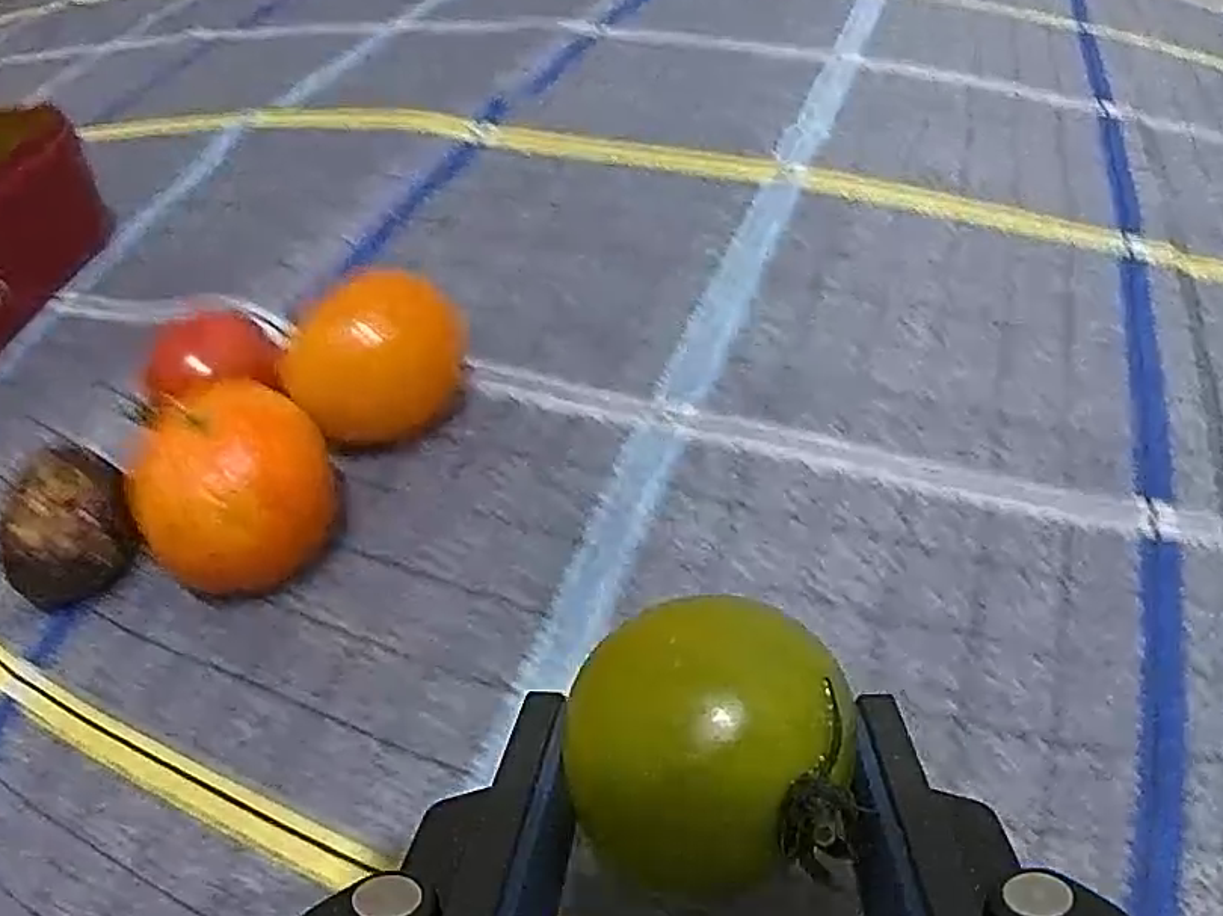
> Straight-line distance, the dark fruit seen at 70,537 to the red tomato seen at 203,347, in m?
0.049 m
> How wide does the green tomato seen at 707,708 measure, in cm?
3.1 cm
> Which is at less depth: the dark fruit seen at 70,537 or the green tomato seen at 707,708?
The green tomato
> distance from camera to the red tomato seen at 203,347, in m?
0.174 m
